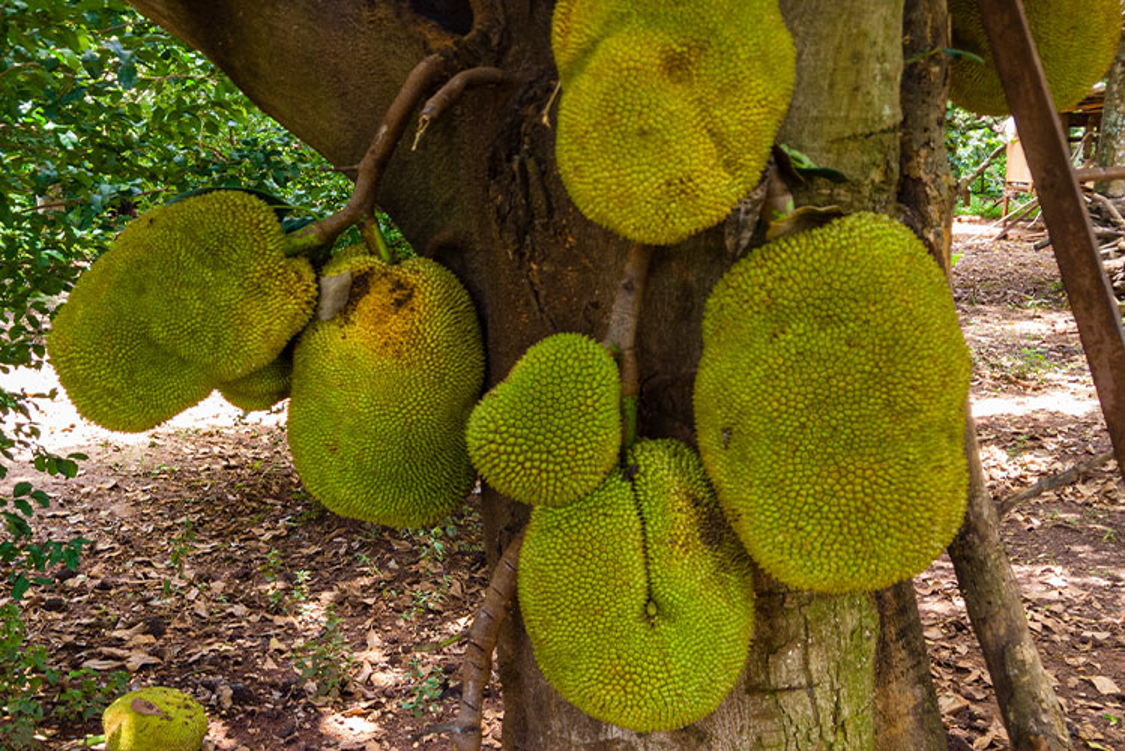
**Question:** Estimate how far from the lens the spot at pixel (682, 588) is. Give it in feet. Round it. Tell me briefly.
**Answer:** Close to 4 feet.

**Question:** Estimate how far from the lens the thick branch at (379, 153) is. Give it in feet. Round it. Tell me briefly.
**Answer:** Close to 5 feet.

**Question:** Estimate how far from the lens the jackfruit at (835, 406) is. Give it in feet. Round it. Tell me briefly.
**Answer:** Close to 4 feet.

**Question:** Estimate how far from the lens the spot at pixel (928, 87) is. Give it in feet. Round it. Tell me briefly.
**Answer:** Close to 5 feet.

